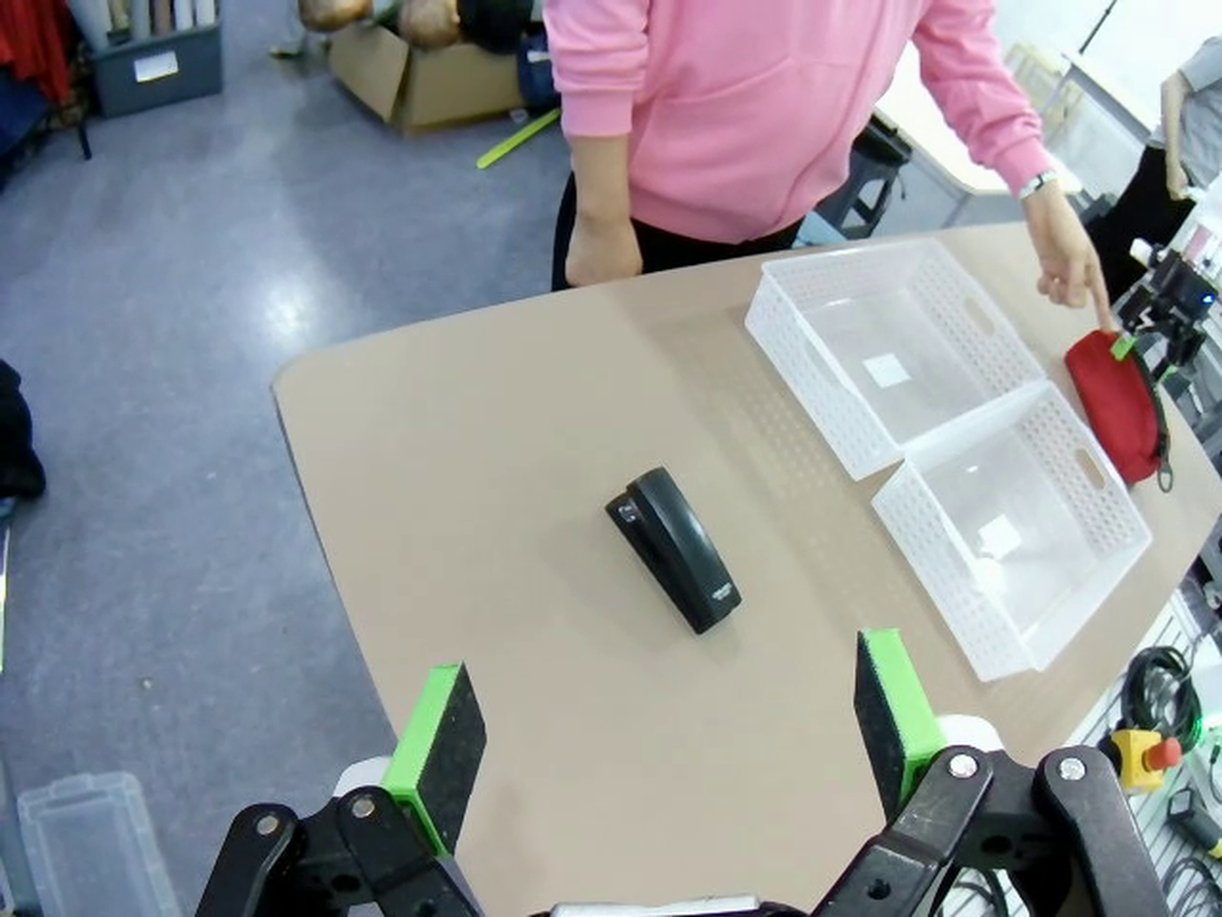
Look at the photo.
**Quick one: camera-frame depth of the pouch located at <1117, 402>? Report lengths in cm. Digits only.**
72.8

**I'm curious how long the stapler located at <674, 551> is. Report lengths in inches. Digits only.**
4.5

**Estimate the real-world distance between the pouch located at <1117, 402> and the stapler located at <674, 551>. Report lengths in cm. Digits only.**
67.8

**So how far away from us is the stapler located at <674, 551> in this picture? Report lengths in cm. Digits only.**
46.6

